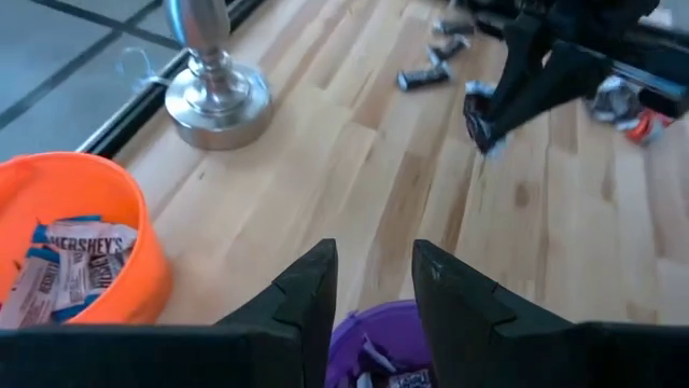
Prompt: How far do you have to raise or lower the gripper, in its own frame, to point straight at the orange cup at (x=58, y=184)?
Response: Down by 0.033 m.

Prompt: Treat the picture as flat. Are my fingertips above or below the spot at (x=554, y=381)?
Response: Above.

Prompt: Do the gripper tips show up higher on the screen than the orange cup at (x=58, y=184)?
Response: No.

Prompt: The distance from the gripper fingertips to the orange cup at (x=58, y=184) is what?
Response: 0.306 m.

